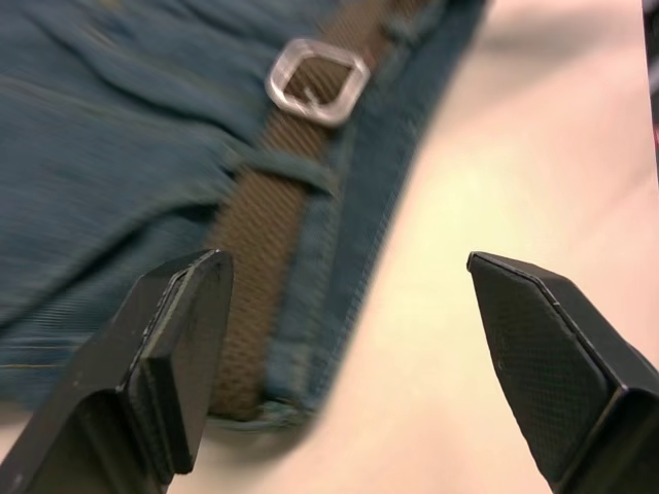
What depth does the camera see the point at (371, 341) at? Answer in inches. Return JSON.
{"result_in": 6.9}

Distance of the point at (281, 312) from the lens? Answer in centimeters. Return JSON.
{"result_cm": 16.1}

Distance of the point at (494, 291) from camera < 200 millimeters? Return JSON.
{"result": true}

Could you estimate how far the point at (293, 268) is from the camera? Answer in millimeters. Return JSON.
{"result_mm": 172}

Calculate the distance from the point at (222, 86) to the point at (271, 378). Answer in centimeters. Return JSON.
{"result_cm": 17.2}

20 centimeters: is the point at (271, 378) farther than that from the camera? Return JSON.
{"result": false}

